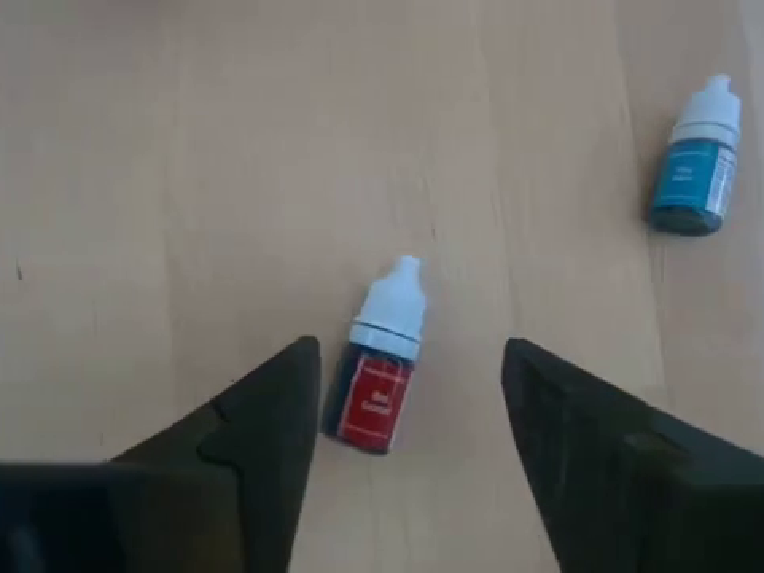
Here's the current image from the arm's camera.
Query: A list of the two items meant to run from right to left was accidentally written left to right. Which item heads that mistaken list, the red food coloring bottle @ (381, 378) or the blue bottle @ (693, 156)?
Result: The red food coloring bottle
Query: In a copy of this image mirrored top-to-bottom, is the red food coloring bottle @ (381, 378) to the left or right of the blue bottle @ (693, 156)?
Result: Left
